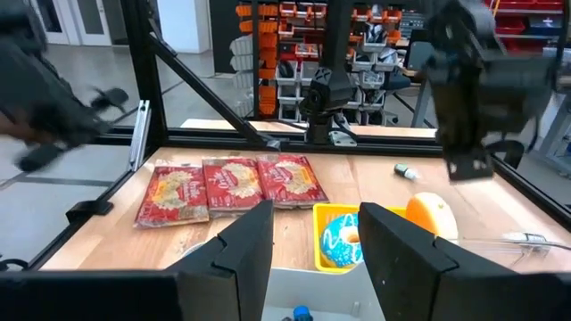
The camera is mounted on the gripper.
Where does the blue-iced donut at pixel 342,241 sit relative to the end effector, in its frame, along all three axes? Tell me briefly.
5.1 centimeters right, 14.0 centimeters down and 17.3 centimeters forward, gripper frame.
